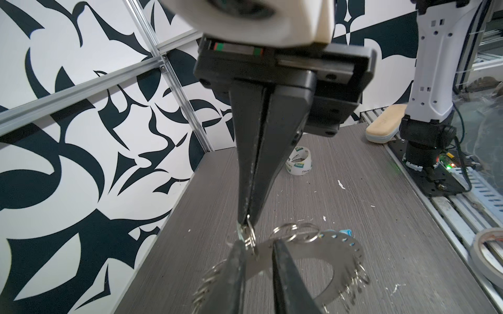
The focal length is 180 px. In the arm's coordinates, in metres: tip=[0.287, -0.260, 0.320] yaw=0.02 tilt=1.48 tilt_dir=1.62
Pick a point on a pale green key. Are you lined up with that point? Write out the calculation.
Pale green key: at (240, 233)
Where the gripper would land if lowered straight down: (268, 271)
Gap right in the image ≈ -0.010 m
Gap up in the image ≈ 0.011 m
Image right, in the arm's axes = (cos(yaw), sin(yaw)) = (cos(0.02), sin(0.02)) = (1.000, 0.020)
Image up, in the arm's axes = (-sin(yaw), cos(yaw)) = (-0.020, 1.000)
Move = gap right · image right + gap up · image up = -0.010 · (1.000, 0.020) + 0.011 · (-0.020, 1.000) = (-0.010, 0.011) m
Target = tip + move = (0.287, -0.260) + (-0.010, 0.011) = (0.277, -0.249) m
Length of the move = √((-0.010)² + 0.011²) = 0.015 m
Lined up (within 0.02 m)? 0.015 < 0.02, so yes
